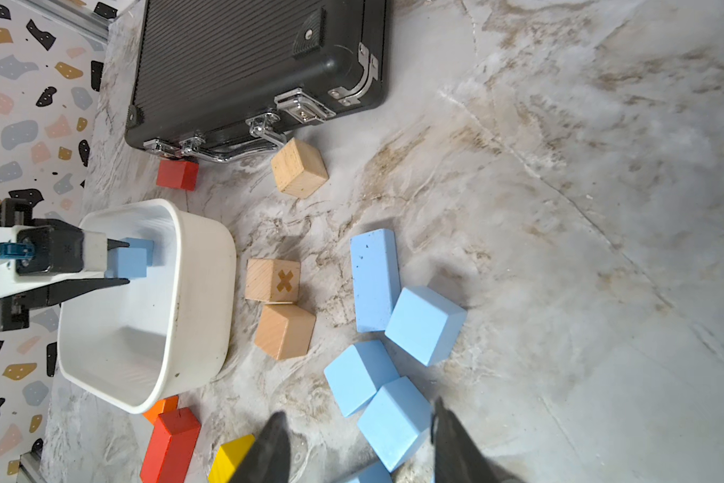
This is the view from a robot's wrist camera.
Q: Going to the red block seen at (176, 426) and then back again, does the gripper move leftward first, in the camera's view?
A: yes
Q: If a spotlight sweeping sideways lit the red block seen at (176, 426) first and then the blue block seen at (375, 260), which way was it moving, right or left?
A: right
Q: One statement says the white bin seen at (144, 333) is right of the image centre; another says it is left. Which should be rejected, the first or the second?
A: the first
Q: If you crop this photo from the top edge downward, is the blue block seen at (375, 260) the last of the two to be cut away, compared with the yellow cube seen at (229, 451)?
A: no
